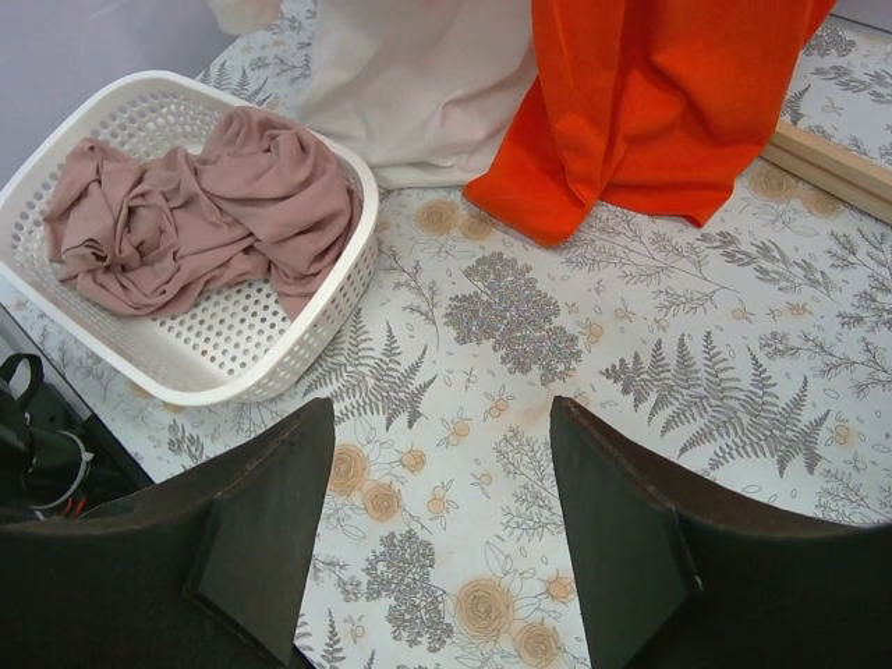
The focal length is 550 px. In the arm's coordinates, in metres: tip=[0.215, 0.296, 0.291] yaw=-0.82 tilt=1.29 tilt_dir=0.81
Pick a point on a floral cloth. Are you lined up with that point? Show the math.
Floral cloth: pixel (729, 342)
Going straight down, the gripper lands at: (521, 517)
Error right in the picture ≈ 0.164 m
Error up in the picture ≈ 0.125 m
Picture right, in the arm's axes = (cos(yaw), sin(yaw)) = (cos(-0.82), sin(-0.82)) = (0.682, -0.731)
Picture up, in the arm's axes = (-sin(yaw), cos(yaw)) = (0.731, 0.682)
Move = error right · picture right + error up · picture up = 0.164 · (0.682, -0.731) + 0.125 · (0.731, 0.682) = (0.203, -0.035) m
Goal = tip + move = (0.215, 0.296) + (0.203, -0.035) = (0.418, 0.261) m
Length of the move = √(0.203² + (-0.035)²) = 0.206 m
Lined up (within 0.02 m)? 0.206 ≥ 0.02, so no
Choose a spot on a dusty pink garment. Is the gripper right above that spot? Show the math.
Dusty pink garment: pixel (174, 226)
Going straight down, the gripper lands at: (521, 517)
Error right in the picture ≈ -0.298 m
Error up in the picture ≈ 0.252 m
Picture right, in the arm's axes = (cos(yaw), sin(yaw)) = (cos(-0.82), sin(-0.82)) = (0.682, -0.731)
Picture up, in the arm's axes = (-sin(yaw), cos(yaw)) = (0.731, 0.682)
Move = error right · picture right + error up · picture up = -0.298 · (0.682, -0.731) + 0.252 · (0.731, 0.682) = (-0.019, 0.390) m
Goal = tip + move = (0.215, 0.296) + (-0.019, 0.390) = (0.196, 0.686) m
Length of the move = √((-0.019)² + 0.390²) = 0.390 m
Lined up (within 0.02 m)? 0.390 ≥ 0.02, so no
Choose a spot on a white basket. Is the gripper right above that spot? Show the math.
White basket: pixel (237, 347)
Going straight down, the gripper lands at: (521, 517)
Error right in the picture ≈ -0.244 m
Error up in the picture ≈ 0.147 m
Picture right, in the arm's axes = (cos(yaw), sin(yaw)) = (cos(-0.82), sin(-0.82)) = (0.682, -0.731)
Picture up, in the arm's axes = (-sin(yaw), cos(yaw)) = (0.731, 0.682)
Move = error right · picture right + error up · picture up = -0.244 · (0.682, -0.731) + 0.147 · (0.731, 0.682) = (-0.059, 0.279) m
Goal = tip + move = (0.215, 0.296) + (-0.059, 0.279) = (0.156, 0.575) m
Length of the move = √((-0.059)² + 0.279²) = 0.285 m
Lined up (within 0.02 m)? 0.285 ≥ 0.02, so no
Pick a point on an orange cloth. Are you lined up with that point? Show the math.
Orange cloth: pixel (655, 98)
Going straight down, the gripper lands at: (521, 517)
Error right in the picture ≈ 0.125 m
Error up in the picture ≈ 0.299 m
Picture right, in the arm's axes = (cos(yaw), sin(yaw)) = (cos(-0.82), sin(-0.82)) = (0.682, -0.731)
Picture up, in the arm's axes = (-sin(yaw), cos(yaw)) = (0.731, 0.682)
Move = error right · picture right + error up · picture up = 0.125 · (0.682, -0.731) + 0.299 · (0.731, 0.682) = (0.304, 0.113) m
Goal = tip + move = (0.215, 0.296) + (0.304, 0.113) = (0.519, 0.409) m
Length of the move = √(0.304² + 0.113²) = 0.324 m
Lined up (within 0.02 m)? 0.324 ≥ 0.02, so no
